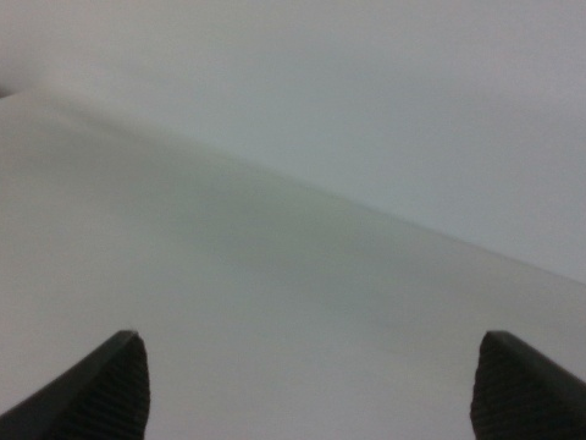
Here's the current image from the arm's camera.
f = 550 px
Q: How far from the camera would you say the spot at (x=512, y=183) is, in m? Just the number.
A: 0.562
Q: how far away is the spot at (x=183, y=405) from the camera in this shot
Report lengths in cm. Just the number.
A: 40.3
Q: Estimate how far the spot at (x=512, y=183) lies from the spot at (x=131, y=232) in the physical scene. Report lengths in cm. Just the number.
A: 39.1
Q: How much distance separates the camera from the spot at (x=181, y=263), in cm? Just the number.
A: 53.8
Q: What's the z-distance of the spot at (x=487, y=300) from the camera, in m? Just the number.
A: 0.543
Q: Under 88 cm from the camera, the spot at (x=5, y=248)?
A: Yes
